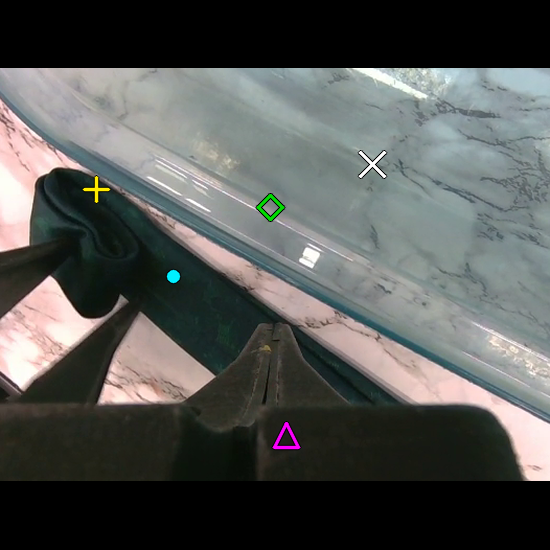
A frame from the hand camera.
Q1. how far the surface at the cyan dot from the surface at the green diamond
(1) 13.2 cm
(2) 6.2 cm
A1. (2)

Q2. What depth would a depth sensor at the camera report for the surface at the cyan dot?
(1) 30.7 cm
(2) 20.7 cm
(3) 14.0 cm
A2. (2)

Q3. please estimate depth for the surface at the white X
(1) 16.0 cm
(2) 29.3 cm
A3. (1)

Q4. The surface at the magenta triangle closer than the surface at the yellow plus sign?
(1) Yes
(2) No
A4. (1)

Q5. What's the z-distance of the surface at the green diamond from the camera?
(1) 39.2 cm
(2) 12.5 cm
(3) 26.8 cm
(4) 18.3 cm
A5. (4)

